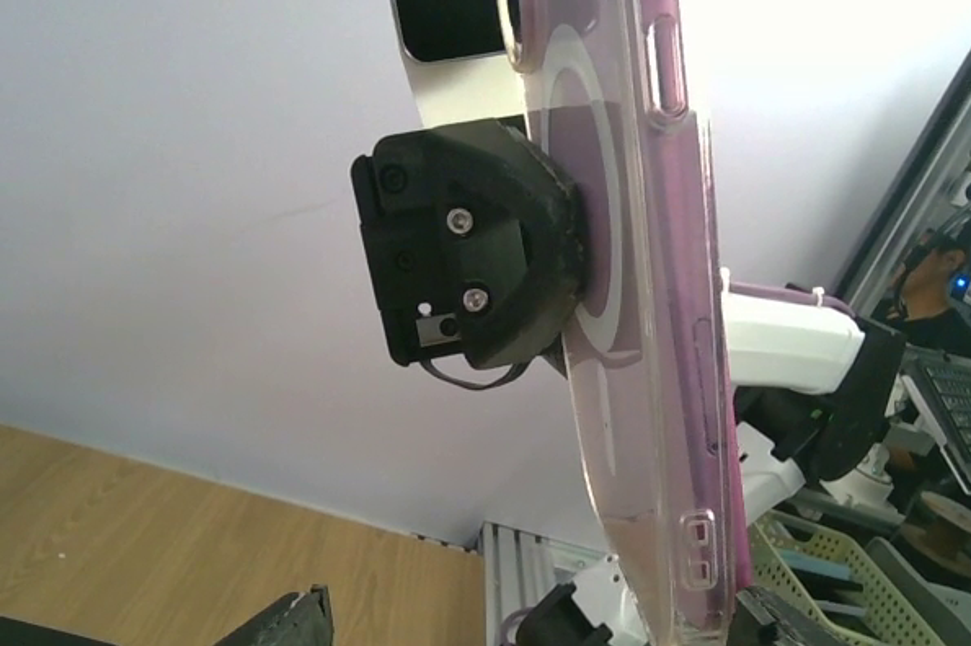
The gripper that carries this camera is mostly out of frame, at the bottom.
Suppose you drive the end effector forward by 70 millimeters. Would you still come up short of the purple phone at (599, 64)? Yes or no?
No
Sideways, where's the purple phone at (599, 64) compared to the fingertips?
Right by 1.1 centimeters
